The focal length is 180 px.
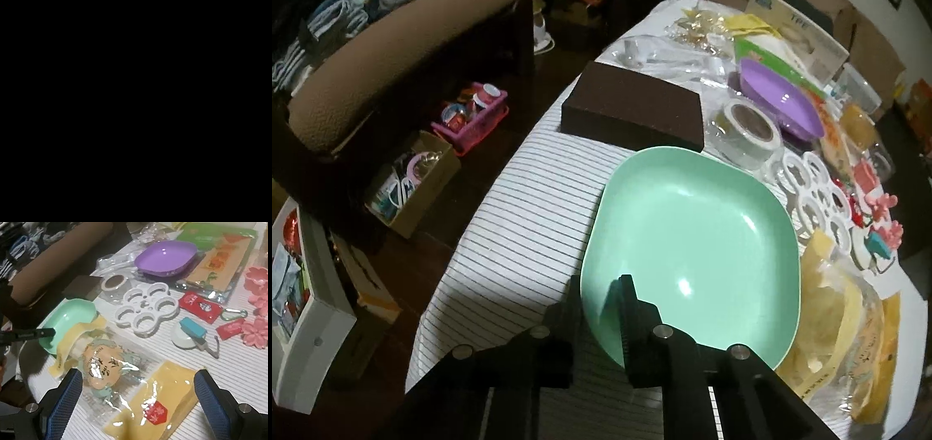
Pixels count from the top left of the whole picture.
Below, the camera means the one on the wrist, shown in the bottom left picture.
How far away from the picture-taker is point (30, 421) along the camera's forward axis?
0.07 meters

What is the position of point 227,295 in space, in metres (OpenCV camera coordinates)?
(0.156, -0.058, 0.274)

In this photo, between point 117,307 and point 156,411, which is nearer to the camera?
point 156,411

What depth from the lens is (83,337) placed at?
0.26 metres

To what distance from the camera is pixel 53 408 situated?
0.08 meters

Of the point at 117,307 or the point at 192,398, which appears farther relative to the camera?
the point at 117,307

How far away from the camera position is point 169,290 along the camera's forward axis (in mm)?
332

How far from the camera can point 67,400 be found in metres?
0.09

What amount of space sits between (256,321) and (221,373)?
0.262 feet

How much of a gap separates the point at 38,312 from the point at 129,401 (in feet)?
2.68

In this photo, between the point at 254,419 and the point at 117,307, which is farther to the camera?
the point at 117,307

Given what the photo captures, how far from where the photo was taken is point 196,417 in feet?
0.61

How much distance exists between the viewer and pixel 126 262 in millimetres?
429

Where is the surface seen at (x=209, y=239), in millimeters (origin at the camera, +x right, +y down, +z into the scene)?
(187, -225, 387)

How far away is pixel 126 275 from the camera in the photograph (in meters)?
0.40

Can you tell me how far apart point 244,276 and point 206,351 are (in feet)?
0.57

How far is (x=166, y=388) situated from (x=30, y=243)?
977mm
